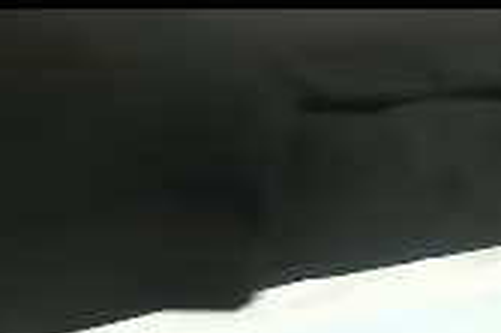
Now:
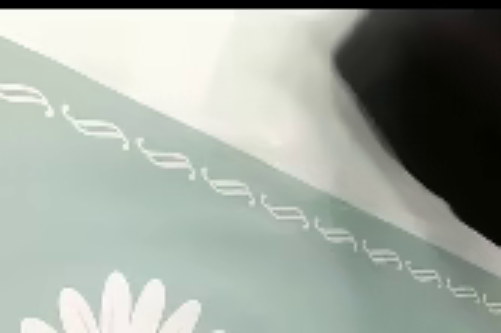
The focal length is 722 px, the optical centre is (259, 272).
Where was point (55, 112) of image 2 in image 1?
out of view
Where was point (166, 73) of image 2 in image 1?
out of view
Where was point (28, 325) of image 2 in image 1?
out of view
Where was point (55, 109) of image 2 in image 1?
out of view
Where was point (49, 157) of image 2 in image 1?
out of view
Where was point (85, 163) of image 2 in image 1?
out of view
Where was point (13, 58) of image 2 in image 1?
out of view
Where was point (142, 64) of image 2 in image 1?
out of view
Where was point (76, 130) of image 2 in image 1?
out of view
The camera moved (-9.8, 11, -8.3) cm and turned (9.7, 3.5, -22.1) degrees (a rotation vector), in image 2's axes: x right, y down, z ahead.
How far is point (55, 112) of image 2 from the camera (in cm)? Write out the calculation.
In image 1: out of view, so can't triangulate
Estimated depth ≈ 29.2 cm
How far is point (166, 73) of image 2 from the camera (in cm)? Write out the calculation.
In image 1: out of view, so can't triangulate
Estimated depth ≈ 32.0 cm
